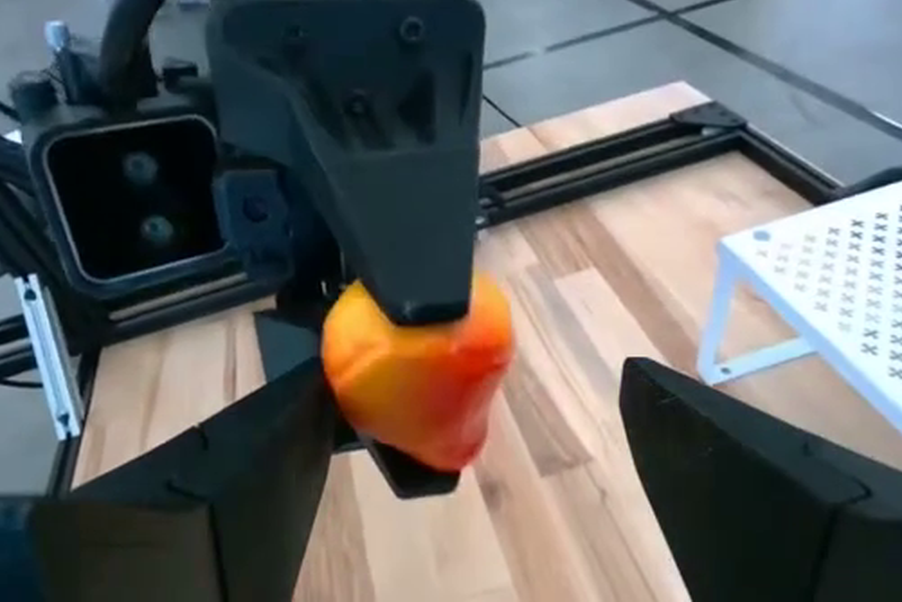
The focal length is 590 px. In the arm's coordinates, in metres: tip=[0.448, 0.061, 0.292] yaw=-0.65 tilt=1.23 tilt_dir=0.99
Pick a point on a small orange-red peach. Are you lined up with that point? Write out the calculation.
Small orange-red peach: pixel (414, 372)
Where the gripper would land if it went straight down: (481, 379)
Gap right in the picture ≈ -0.008 m
Gap up in the picture ≈ -0.014 m
Picture right, in the arm's axes = (cos(yaw), sin(yaw)) = (cos(-0.65), sin(-0.65)) = (0.796, -0.605)
Picture up, in the arm's axes = (-sin(yaw), cos(yaw)) = (0.605, 0.796)
Move = gap right × picture right + gap up × picture up = -0.008 × (0.796, -0.605) + (-0.014) × (0.605, 0.796) = (-0.015, -0.006) m
New position = tip + move = (0.448, 0.061) + (-0.015, -0.006) = (0.433, 0.055) m
Distance to move = √((-0.015)² + (-0.006)²) = 0.016 m
Lined up (within 0.02 m)? 0.016 < 0.02, so yes
